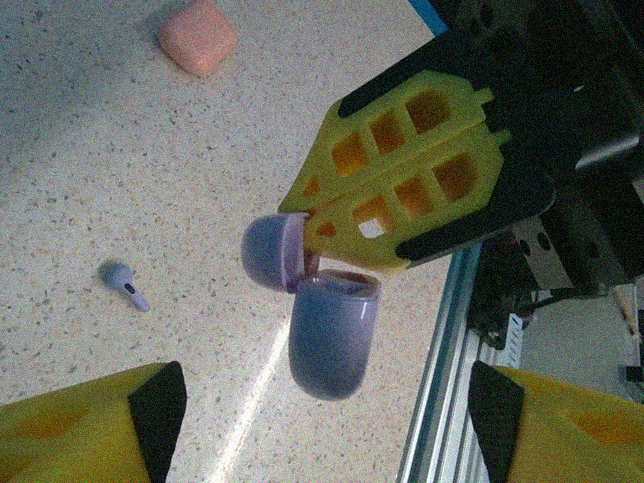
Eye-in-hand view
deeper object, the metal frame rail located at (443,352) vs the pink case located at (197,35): the metal frame rail
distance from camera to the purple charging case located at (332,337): 88 mm
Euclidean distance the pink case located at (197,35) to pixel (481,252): 400 mm
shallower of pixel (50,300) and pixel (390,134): pixel (390,134)
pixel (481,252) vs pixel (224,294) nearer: pixel (224,294)
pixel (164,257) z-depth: 261 mm
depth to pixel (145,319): 246 mm
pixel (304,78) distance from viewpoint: 375 mm
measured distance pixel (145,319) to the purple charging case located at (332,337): 197 mm
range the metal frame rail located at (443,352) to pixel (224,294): 256 mm
